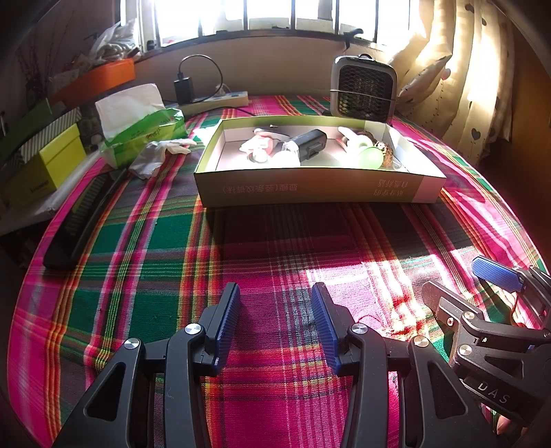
the point at (141, 178) depth (from camera) (cm) = 22.5
the point at (446, 148) depth estimate (cm) = 32.1
measured depth of the point at (111, 192) (cm) = 21.1
the point at (368, 192) camera distance (cm) = 17.2
the point at (97, 248) camera distance (cm) = 15.2
nearer of the point at (326, 306) and the point at (130, 238) = point at (326, 306)
